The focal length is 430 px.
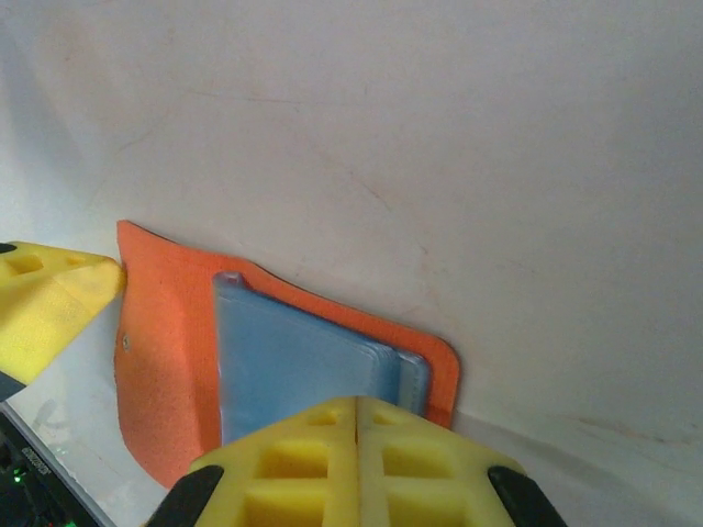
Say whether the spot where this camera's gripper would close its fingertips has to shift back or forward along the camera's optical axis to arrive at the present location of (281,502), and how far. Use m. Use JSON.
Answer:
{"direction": "back", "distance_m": 0.034}

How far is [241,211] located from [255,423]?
63mm

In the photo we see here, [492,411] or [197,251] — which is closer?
[492,411]

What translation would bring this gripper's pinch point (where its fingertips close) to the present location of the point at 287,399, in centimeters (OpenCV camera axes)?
(-1.8, 0.4, 2.5)

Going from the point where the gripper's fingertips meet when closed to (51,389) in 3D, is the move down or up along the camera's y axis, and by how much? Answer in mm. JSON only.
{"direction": "down", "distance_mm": 53}

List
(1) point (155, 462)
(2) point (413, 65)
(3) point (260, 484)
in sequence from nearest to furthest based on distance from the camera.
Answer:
(3) point (260, 484)
(2) point (413, 65)
(1) point (155, 462)

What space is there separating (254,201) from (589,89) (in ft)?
0.282

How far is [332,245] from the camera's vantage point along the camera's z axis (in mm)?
110

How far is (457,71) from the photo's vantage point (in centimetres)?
8.1

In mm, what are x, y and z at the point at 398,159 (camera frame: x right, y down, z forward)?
(10, -22, 93)

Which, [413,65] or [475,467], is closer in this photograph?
[475,467]

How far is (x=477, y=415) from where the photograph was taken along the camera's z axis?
0.318ft

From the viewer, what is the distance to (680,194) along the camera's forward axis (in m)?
0.065

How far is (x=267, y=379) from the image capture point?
12.2cm

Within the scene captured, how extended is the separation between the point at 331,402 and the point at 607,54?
3.04 inches

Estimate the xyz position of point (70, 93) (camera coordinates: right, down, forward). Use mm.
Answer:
(-112, -68, 172)

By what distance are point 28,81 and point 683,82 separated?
0.788 ft

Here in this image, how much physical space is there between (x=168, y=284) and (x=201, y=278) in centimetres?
1.9

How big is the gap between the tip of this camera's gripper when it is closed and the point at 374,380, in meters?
0.010

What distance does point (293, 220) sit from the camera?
116 mm

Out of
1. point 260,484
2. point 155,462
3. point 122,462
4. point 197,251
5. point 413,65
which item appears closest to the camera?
point 260,484

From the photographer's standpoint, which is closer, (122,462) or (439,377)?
(439,377)

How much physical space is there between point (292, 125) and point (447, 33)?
1.72 inches

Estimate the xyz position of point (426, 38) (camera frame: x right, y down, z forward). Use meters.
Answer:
(0.015, -0.043, 0.083)

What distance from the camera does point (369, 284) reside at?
10.6 centimetres

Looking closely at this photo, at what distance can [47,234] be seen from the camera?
0.740 ft

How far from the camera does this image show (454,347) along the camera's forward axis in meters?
0.096
